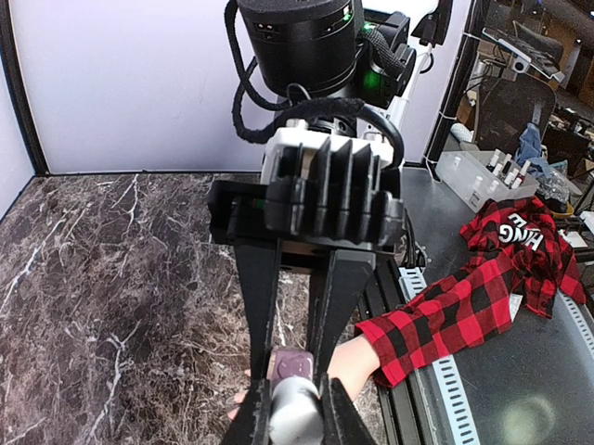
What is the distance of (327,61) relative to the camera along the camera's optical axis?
14.4cm

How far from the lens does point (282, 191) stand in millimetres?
73

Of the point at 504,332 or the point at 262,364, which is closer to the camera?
the point at 262,364

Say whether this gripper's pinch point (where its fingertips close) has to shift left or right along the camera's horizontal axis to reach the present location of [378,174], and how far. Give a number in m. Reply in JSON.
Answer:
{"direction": "right", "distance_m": 0.019}

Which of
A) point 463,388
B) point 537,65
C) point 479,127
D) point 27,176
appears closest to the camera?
point 463,388

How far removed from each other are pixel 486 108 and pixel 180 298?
55.37 inches

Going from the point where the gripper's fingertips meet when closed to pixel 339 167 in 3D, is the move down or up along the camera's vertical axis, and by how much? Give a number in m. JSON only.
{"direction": "up", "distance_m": 0.067}

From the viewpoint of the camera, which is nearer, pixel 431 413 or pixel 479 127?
pixel 431 413

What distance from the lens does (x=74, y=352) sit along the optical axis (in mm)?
339

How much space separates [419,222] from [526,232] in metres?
0.220

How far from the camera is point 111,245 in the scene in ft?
1.592

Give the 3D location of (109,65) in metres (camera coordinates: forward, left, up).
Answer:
(0.535, 0.374, 0.330)

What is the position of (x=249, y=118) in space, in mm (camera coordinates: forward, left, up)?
(646, 85, 223)

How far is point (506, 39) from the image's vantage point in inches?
18.23

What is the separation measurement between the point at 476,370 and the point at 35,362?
0.623 m

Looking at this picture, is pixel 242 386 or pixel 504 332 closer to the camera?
pixel 242 386

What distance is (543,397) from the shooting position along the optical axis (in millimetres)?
329

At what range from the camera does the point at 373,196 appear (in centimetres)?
7.2

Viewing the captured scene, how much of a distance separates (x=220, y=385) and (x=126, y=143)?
0.581 m

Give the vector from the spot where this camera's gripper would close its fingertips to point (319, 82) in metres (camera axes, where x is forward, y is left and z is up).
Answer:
(0.063, -0.013, 0.128)

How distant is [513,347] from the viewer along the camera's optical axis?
15.62 inches

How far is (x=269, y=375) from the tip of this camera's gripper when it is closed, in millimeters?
43

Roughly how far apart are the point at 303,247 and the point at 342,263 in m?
0.020

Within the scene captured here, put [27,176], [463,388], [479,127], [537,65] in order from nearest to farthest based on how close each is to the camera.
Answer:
[463,388] < [537,65] < [27,176] < [479,127]

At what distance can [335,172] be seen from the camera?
0.241 feet

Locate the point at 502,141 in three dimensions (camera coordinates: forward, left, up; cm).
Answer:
(122.3, -99.4, 38.4)

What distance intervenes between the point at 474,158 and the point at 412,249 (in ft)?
1.268
